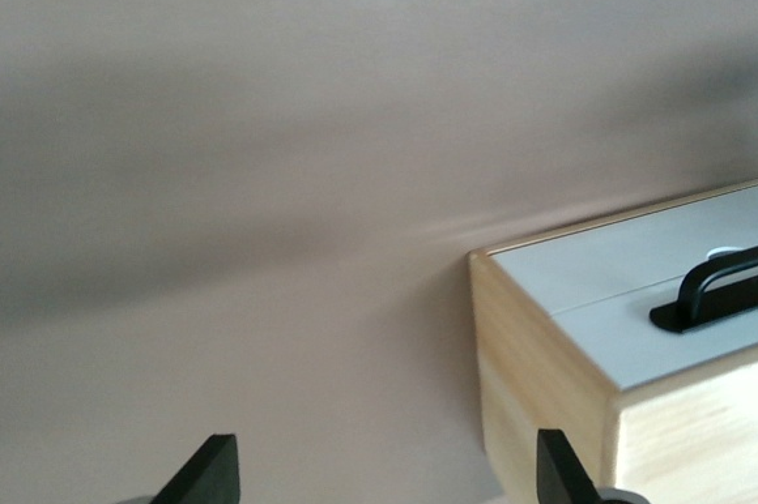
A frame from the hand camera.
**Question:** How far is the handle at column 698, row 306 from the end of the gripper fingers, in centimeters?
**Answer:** Around 23 cm to the handle at column 698, row 306.

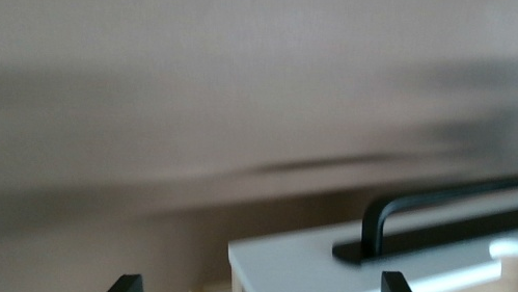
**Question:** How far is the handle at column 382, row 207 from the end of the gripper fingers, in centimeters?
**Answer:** Around 10 cm to the handle at column 382, row 207.

